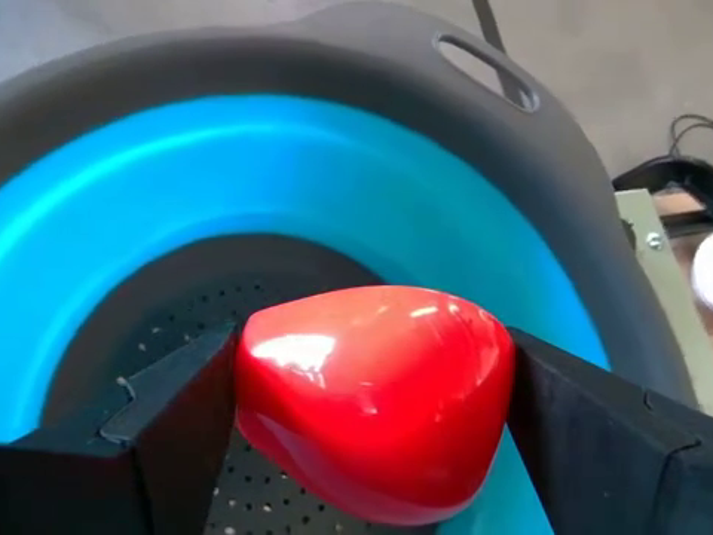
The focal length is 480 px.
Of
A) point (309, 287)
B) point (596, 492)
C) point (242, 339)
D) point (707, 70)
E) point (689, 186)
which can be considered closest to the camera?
point (596, 492)

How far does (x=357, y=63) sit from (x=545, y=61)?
216.9 centimetres

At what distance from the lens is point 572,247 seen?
0.144 meters

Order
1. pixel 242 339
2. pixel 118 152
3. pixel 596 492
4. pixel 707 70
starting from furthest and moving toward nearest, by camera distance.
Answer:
pixel 707 70, pixel 118 152, pixel 242 339, pixel 596 492

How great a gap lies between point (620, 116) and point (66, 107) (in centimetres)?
232.7

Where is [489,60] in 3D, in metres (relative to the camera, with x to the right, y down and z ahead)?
(0.039, -0.061, 0.145)

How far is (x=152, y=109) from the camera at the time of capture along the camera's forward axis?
116 mm

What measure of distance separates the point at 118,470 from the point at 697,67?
2960 millimetres

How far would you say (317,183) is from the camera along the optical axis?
6.07 inches

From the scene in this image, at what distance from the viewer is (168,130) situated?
123 mm

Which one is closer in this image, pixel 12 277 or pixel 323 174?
pixel 12 277

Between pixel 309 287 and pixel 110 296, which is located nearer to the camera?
pixel 110 296

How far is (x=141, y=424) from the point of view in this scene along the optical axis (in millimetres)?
61

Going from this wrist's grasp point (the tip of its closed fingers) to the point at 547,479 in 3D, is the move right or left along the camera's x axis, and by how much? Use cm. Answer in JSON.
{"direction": "right", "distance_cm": 3.2}

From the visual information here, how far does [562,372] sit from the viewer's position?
8.3 cm

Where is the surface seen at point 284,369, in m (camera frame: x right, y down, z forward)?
(-0.014, 0.019, 0.090)

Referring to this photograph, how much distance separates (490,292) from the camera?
6.43 inches

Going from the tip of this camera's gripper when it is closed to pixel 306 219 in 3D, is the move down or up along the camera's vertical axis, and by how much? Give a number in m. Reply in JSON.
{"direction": "up", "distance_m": 0.037}

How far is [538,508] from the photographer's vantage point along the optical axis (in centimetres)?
14.7

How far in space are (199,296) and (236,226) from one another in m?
0.027

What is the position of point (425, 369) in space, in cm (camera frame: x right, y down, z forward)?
(1.2, 1.9, 8.8)

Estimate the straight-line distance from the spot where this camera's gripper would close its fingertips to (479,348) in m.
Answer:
0.027

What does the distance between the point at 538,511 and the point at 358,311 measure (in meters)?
0.099

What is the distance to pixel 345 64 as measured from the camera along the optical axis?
0.127 metres

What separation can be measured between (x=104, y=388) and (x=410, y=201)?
0.113 meters

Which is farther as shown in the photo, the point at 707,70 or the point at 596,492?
the point at 707,70

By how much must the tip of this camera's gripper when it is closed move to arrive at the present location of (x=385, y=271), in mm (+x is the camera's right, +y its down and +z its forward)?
(8, -19, 69)
